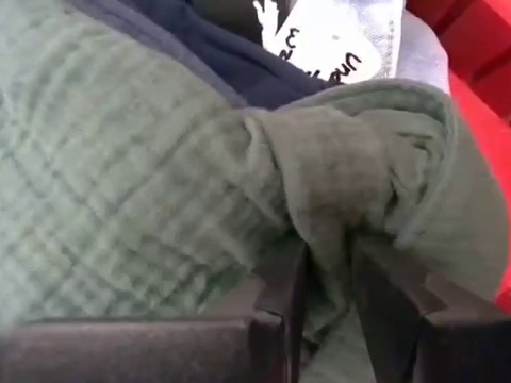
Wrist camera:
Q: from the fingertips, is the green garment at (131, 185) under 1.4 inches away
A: no
